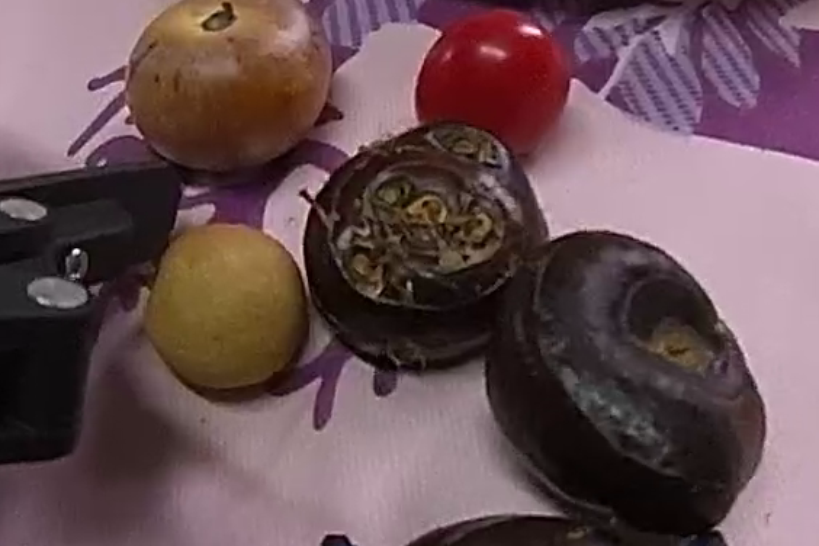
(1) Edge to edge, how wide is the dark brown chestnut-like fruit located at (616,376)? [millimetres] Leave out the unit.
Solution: 44
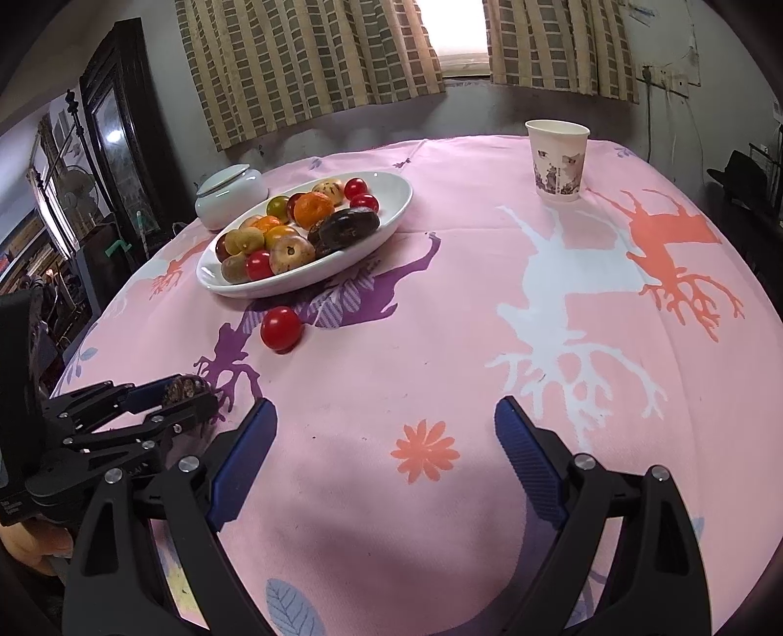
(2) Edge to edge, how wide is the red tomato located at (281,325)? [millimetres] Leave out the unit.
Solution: 31
